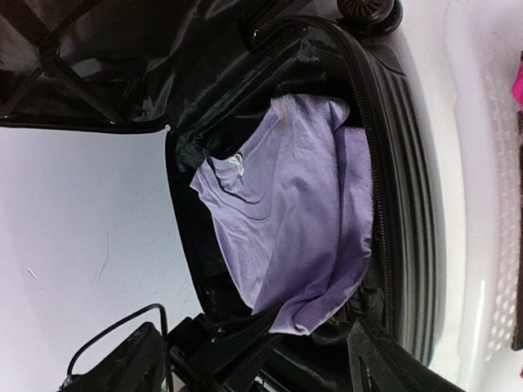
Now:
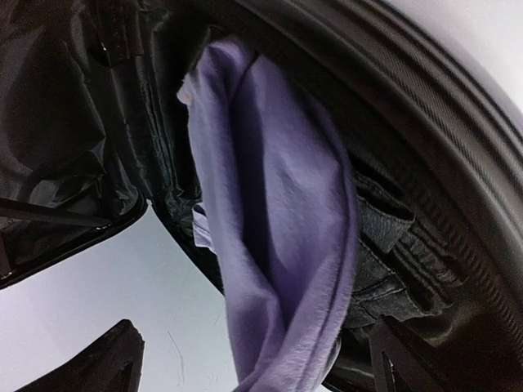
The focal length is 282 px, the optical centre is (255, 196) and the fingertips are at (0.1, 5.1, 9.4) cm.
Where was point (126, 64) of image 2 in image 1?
[259, 57]
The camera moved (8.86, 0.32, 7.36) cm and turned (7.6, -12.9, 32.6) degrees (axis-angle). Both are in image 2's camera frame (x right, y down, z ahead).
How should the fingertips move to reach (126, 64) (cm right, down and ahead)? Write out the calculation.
Same point in image 1: (259, 57)
Lens distortion: too large to triangulate
Estimated depth ≈ 17.4 cm
Right of the camera ≈ -9.4 cm
Down from the camera ≈ -9.6 cm
From the fingertips = (right, down, depth) - fingertips = (-9.4, -9.6, 17.4) - (0.1, 5.1, 9.4) = (-9.5, -14.7, 8.0) cm
Would the fingertips close on that exact spot? no
